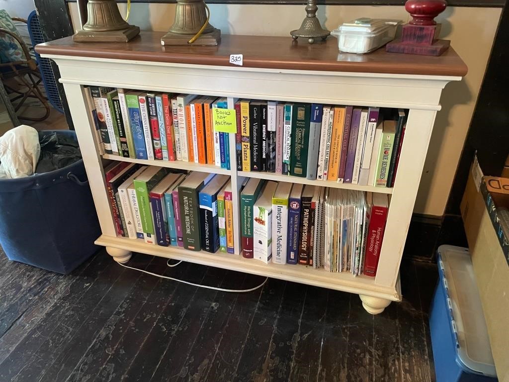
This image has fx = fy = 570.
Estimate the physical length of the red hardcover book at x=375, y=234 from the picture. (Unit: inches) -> about 11.0 in
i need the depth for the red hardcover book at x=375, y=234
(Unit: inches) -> about 75.8 in
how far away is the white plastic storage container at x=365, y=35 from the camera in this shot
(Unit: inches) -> about 65.3 in
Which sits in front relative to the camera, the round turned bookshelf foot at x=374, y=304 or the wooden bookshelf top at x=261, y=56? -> the wooden bookshelf top
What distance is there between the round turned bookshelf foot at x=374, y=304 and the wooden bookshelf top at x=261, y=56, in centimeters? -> about 94.5 cm
